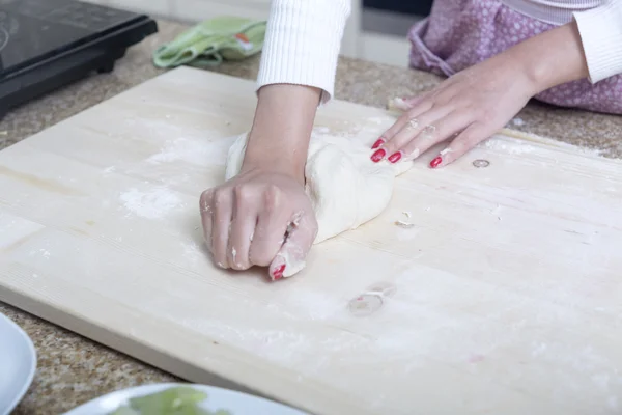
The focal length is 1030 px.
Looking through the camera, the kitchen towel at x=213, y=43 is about one hundred thirty-five centimetres away.
